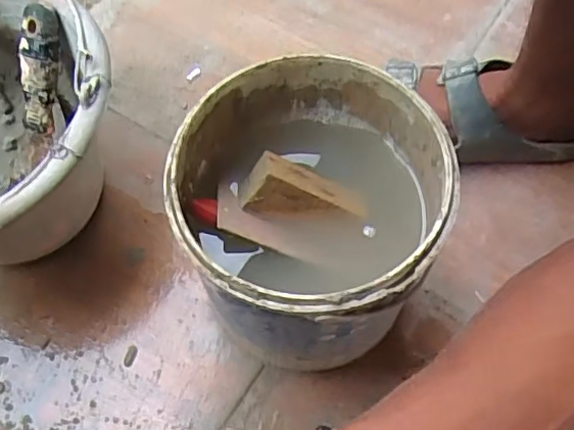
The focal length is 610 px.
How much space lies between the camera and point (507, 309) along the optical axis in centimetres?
32.9

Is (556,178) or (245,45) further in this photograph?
(245,45)

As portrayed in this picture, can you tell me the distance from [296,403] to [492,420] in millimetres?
222

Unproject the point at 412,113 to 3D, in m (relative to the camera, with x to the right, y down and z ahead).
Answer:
(0.084, -0.068, 0.422)

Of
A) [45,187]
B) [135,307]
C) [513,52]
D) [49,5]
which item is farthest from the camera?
[513,52]

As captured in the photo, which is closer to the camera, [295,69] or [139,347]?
[295,69]

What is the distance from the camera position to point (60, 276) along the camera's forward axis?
557 millimetres

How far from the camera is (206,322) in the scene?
0.534 m

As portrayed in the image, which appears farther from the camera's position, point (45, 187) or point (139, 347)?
point (139, 347)

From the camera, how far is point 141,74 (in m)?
0.642

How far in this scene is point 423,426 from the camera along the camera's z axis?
30.5cm

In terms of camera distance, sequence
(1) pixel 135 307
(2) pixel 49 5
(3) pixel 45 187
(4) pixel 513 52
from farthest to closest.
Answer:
(4) pixel 513 52, (1) pixel 135 307, (2) pixel 49 5, (3) pixel 45 187

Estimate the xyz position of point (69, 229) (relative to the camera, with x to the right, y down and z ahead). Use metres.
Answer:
(-0.189, 0.013, 0.522)

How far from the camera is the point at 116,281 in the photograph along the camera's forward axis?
0.555 meters

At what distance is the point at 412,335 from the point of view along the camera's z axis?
0.531m

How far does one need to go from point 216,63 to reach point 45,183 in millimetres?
286

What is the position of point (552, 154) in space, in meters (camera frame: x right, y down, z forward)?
(0.244, -0.055, 0.583)

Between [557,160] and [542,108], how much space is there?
0.289 ft

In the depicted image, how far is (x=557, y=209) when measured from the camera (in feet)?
1.871

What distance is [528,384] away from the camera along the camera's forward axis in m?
0.310

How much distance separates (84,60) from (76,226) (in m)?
0.153

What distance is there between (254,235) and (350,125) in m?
0.118

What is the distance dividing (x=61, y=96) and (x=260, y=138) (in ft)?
0.715
